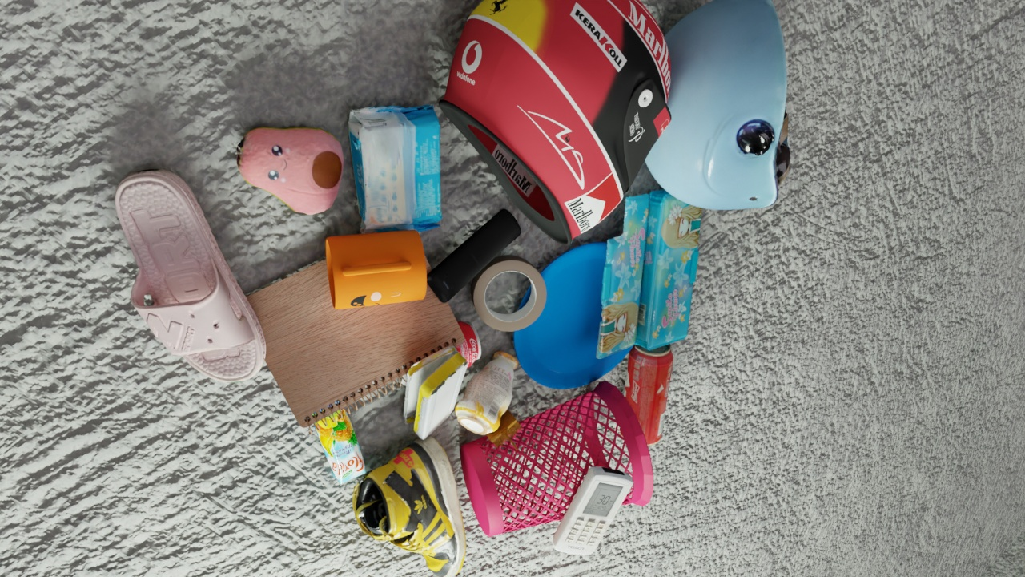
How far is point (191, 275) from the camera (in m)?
0.70
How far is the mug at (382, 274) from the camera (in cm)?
77.7
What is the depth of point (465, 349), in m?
0.88
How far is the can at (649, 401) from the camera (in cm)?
113.2
